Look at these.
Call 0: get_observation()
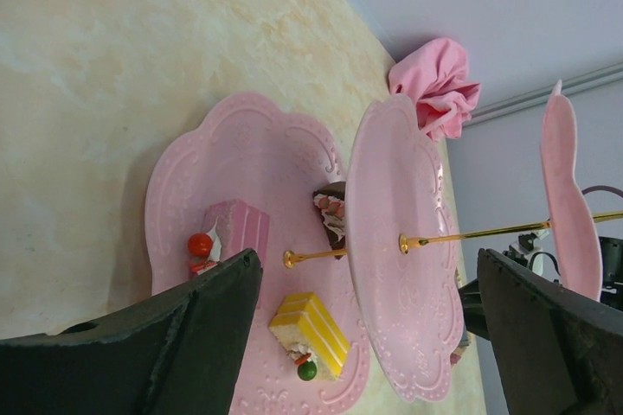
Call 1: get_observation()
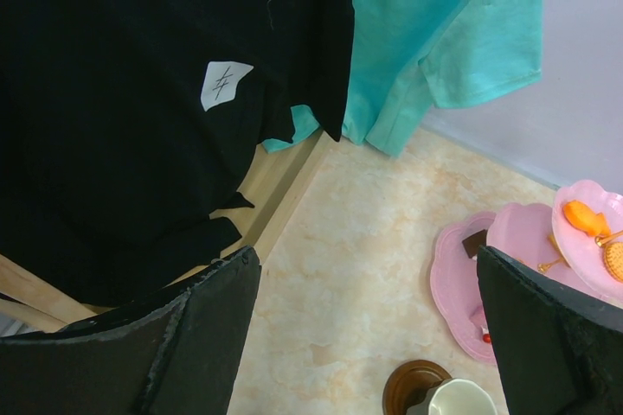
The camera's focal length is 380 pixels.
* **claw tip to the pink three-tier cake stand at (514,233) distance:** 43.9 cm
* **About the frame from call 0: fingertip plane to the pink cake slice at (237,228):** 5.7 cm
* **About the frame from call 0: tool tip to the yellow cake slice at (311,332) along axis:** 2.3 cm
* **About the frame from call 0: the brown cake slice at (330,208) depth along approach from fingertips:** 14.0 cm
